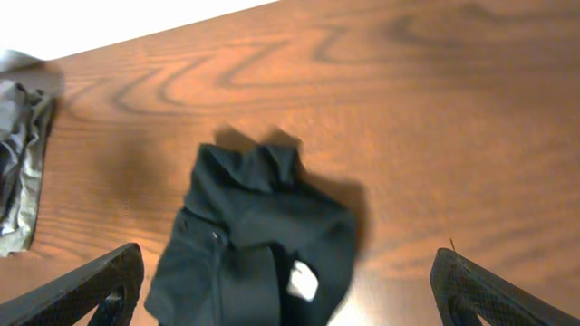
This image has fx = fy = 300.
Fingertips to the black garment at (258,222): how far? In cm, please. About 20 centimetres
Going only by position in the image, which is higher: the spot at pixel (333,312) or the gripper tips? The gripper tips
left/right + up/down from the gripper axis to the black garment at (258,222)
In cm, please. Left 3 centimetres and down 11 centimetres
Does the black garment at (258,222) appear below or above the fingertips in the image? Above
